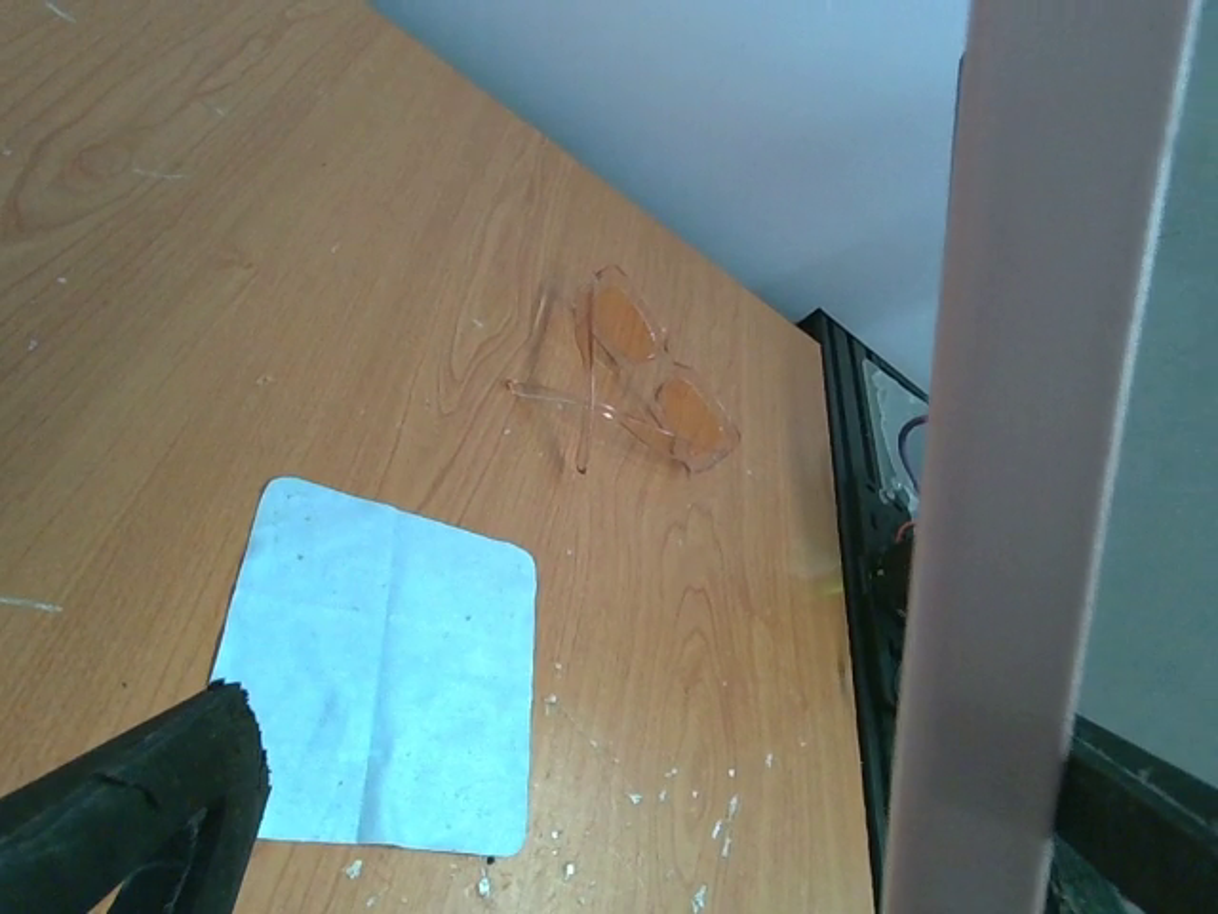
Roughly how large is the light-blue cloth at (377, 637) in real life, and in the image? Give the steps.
Actual size ≈ 13.9 cm
Edge pixels: (363, 842), (387, 507)
Apparent size = √((387 − 363)² + (842 − 507)²) = 336 px
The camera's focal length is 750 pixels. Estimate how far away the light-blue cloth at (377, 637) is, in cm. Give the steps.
Distance from the camera = focal length × actual size ÷ apparent size = 750 × 13.9 ÷ 336 = 31.0 cm
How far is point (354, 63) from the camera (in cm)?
50.1
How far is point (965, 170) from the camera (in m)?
0.06
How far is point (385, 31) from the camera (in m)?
0.54
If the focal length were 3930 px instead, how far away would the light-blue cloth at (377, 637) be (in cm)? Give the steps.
Distance from the camera = focal length × actual size ÷ apparent size = 3930 × 13.9 ÷ 336 = 162.6 cm
